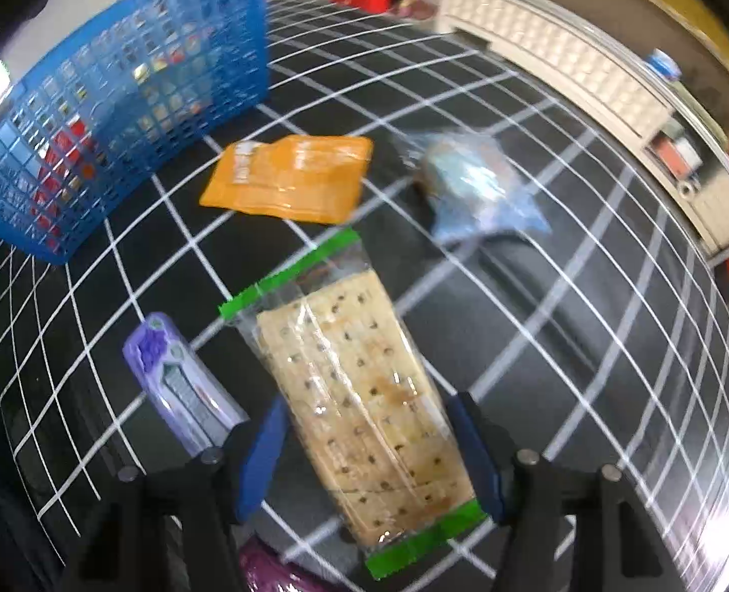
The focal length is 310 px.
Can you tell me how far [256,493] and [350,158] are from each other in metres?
0.164

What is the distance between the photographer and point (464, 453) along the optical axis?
8.9 centimetres

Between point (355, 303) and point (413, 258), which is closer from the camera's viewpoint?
point (355, 303)

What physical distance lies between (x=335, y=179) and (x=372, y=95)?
3.87 inches

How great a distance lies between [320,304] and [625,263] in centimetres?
20.0

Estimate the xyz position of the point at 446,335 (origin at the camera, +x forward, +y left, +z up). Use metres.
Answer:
(0.135, -0.037, -0.017)

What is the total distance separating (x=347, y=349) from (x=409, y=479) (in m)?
0.056

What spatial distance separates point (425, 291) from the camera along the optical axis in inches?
5.60

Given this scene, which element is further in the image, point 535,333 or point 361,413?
point 535,333

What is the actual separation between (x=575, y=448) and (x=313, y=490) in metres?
0.129

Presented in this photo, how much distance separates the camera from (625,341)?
135mm

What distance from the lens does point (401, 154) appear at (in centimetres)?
17.3

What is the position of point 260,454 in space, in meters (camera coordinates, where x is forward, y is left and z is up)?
(0.077, 0.031, -0.045)

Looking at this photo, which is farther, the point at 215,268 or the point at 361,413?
the point at 215,268

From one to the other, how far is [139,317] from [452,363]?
16.2cm

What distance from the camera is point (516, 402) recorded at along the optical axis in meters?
0.124

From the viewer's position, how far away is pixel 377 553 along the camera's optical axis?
0.089m

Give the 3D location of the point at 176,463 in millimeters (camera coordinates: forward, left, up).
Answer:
(109, 89, -77)

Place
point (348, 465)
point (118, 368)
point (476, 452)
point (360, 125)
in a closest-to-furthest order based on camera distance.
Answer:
point (476, 452) < point (348, 465) < point (118, 368) < point (360, 125)

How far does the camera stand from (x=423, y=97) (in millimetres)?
199

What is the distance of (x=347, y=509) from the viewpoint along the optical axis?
0.310ft

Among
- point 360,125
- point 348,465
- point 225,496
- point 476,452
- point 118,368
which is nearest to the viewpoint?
point 225,496

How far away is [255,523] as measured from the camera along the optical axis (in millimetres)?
102
